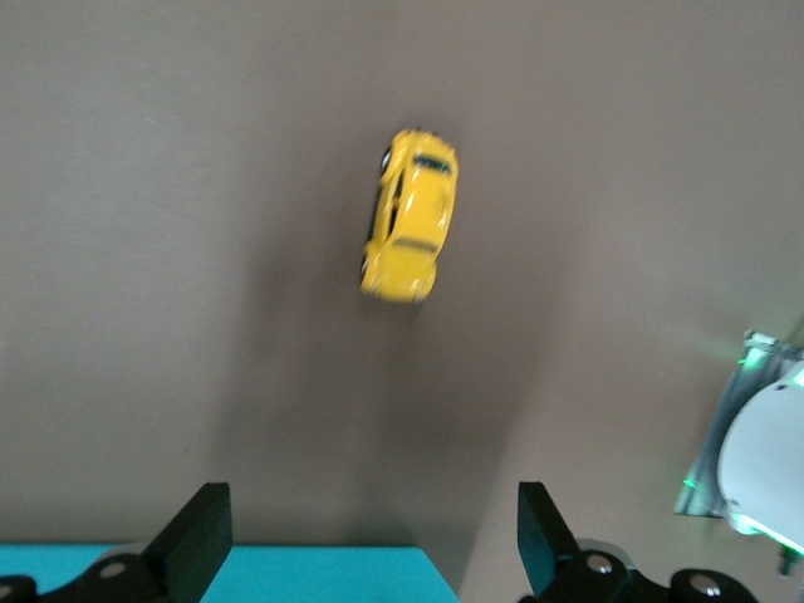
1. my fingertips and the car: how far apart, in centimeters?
I estimate 16.9 cm.
